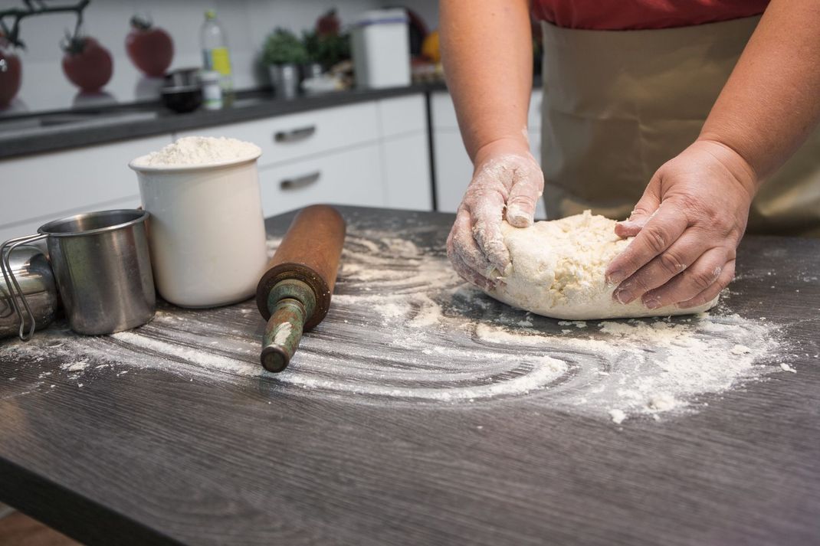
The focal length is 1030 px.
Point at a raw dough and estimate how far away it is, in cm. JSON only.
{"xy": [569, 271], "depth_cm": 109.8}
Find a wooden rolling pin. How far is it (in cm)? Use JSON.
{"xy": [300, 282], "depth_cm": 109.3}
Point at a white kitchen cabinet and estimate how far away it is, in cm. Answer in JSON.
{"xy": [342, 155], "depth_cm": 232.7}
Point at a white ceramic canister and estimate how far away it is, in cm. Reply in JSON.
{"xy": [204, 230], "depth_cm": 113.3}
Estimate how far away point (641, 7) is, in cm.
126.8
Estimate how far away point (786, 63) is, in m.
1.09
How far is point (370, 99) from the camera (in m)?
2.37
